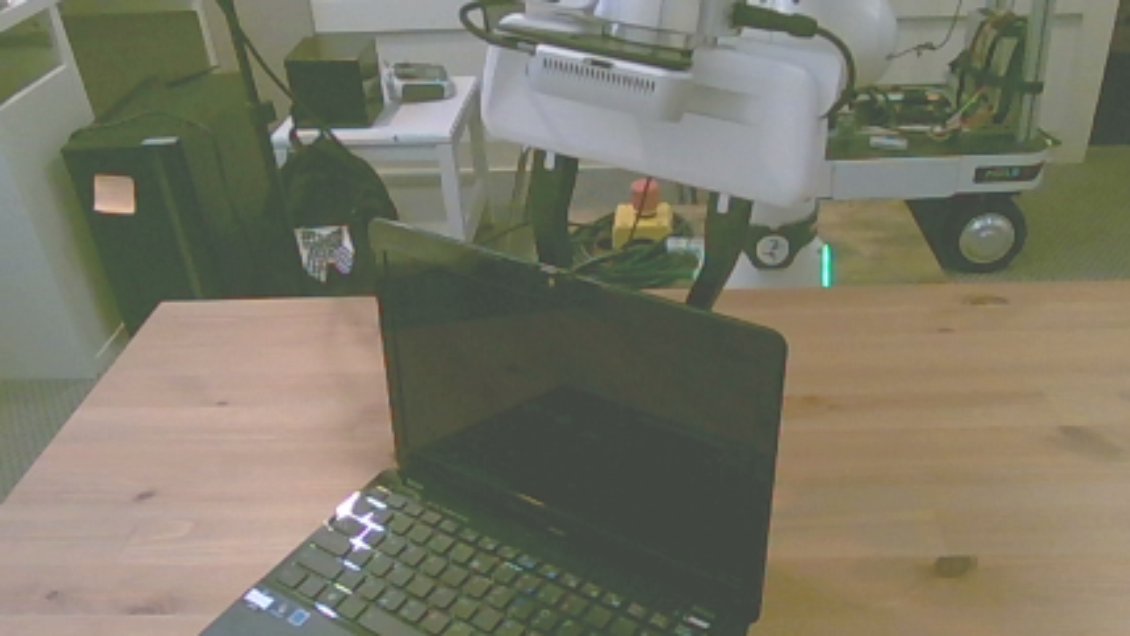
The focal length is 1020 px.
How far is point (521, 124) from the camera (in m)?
0.587
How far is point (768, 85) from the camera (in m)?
0.520
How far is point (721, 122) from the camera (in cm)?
53.7
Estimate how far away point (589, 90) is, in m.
0.563
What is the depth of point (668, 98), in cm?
54.8
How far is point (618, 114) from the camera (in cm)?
56.0
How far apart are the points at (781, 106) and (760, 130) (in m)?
0.016
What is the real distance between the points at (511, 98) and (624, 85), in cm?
7.1
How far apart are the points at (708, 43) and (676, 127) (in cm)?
4.6
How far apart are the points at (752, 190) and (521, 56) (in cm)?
15.3
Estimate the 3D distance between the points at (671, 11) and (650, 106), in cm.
5.6
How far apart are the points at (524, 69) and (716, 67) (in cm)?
11.5
